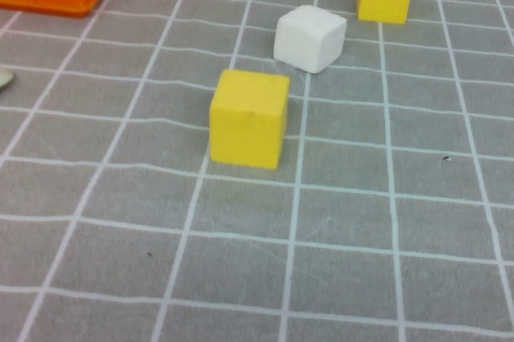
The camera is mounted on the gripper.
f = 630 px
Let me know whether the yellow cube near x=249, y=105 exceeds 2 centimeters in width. yep
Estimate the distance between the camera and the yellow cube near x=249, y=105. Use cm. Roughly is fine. 32 centimeters
